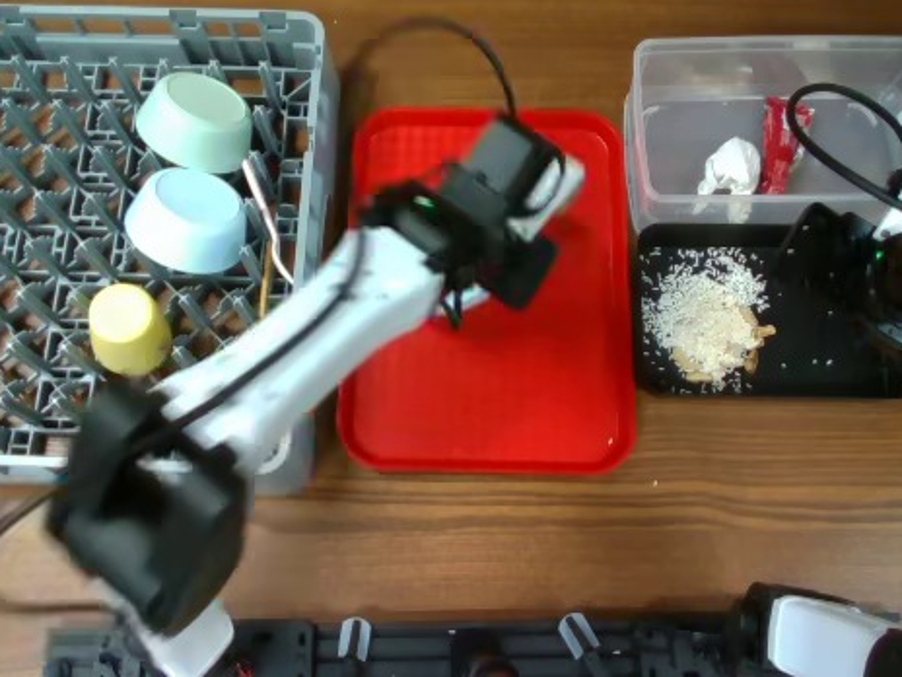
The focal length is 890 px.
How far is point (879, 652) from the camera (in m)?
0.477
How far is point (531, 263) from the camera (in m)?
0.719
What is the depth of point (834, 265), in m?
0.643
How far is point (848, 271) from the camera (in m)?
0.642
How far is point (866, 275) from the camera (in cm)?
61.4
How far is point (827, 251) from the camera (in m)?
0.644
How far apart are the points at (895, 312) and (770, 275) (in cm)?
9.4
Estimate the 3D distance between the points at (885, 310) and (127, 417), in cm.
49.4
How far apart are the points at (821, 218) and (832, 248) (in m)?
0.033
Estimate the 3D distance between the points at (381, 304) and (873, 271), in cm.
34.2
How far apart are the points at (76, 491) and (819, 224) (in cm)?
54.1
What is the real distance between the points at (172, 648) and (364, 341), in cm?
25.4
